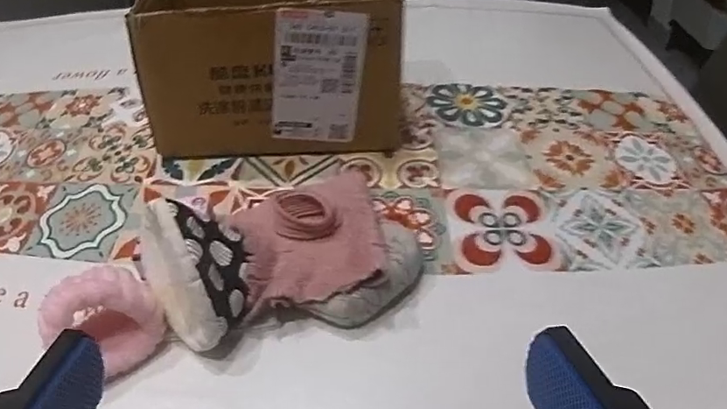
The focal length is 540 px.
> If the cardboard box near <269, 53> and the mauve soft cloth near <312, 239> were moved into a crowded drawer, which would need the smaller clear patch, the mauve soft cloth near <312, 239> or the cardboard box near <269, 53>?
the mauve soft cloth
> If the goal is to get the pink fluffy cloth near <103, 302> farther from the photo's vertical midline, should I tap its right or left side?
right
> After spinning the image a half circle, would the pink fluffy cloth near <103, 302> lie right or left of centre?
right
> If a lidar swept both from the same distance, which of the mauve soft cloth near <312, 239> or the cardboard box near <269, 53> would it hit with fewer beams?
the mauve soft cloth
